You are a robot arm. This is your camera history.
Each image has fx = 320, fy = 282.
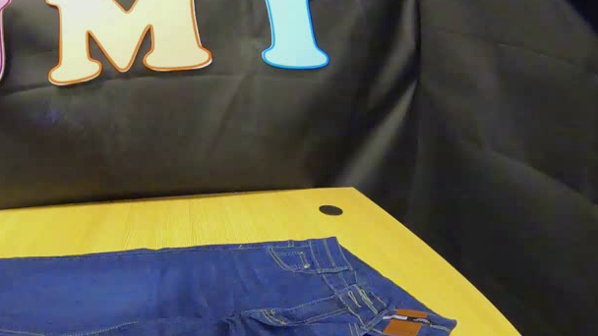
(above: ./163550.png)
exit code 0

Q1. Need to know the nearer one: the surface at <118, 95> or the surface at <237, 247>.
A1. the surface at <237, 247>

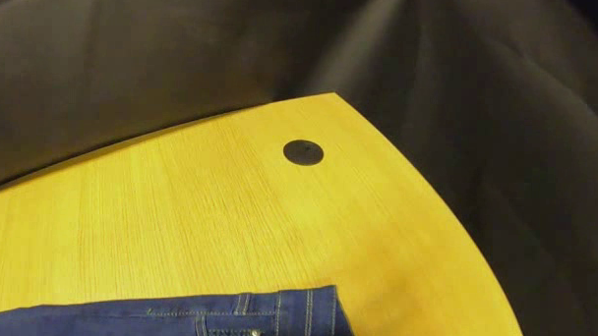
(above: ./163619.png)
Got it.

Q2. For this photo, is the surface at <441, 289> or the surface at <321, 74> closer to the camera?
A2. the surface at <441, 289>

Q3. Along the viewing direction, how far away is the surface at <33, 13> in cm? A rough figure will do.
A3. 29cm

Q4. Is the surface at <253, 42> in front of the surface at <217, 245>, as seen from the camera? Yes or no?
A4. no

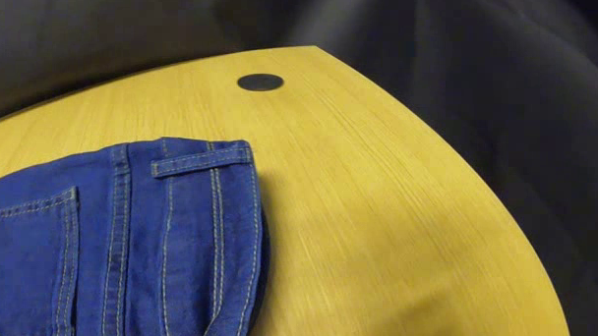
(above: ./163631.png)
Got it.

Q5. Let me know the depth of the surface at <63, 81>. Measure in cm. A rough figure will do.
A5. 41cm

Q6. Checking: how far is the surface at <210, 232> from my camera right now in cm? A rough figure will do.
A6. 16cm

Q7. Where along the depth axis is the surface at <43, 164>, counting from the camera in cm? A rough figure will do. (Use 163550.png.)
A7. 62cm

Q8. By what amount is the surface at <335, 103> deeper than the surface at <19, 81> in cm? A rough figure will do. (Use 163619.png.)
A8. 28cm

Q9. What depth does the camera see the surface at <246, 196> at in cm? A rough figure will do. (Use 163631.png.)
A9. 18cm

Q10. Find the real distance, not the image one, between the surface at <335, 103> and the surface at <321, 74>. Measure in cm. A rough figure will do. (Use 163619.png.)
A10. 8cm

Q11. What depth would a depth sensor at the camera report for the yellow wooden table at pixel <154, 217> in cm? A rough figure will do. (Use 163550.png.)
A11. 65cm

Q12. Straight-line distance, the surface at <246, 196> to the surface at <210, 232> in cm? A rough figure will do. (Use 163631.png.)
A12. 3cm

